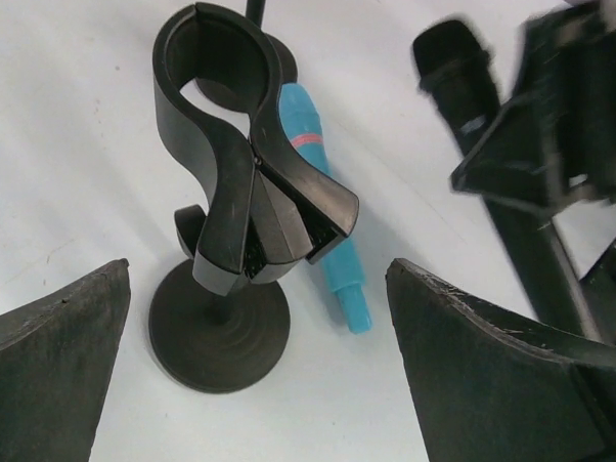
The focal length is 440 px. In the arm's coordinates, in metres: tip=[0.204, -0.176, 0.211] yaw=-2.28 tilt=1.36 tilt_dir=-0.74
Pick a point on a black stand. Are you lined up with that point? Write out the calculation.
Black stand: at (218, 334)
Going straight down, the gripper lands at: (257, 273)
Gap right in the image ~ -0.009 m
Gap up in the image ~ 0.025 m (measured in the arm's xy plane; from this camera angle, the point appears below the landing spot)
Image right, in the arm's axes = (cos(yaw), sin(yaw)) = (cos(-2.28), sin(-2.28)) = (-0.651, -0.759)
Image up, in the arm's axes = (-sin(yaw), cos(yaw)) = (0.759, -0.651)
Move = gap right * image right + gap up * image up = -0.009 * (-0.651, -0.759) + 0.025 * (0.759, -0.651) = (0.025, -0.009) m
New position = tip + move = (0.204, -0.176) + (0.025, -0.009) = (0.229, -0.185) m
Length of the move = sqrt(0.025**2 + (-0.009)**2) = 0.027 m
Lined up (within 0.02 m)? 0.027 >= 0.02, so no
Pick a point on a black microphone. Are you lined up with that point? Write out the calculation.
Black microphone: at (449, 56)
Going straight down, the gripper lands at: (257, 273)
Gap right in the image ~ 0.120 m
Gap up in the image ~ 0.155 m
Image right, in the arm's axes = (cos(yaw), sin(yaw)) = (cos(-2.28), sin(-2.28)) = (-0.651, -0.759)
Image up, in the arm's axes = (-sin(yaw), cos(yaw)) = (0.759, -0.651)
Move = gap right * image right + gap up * image up = 0.120 * (-0.651, -0.759) + 0.155 * (0.759, -0.651) = (0.040, -0.192) m
New position = tip + move = (0.204, -0.176) + (0.040, -0.192) = (0.244, -0.368) m
Length of the move = sqrt(0.040**2 + (-0.192)**2) = 0.196 m
Lined up (within 0.02 m)? 0.196 >= 0.02, so no
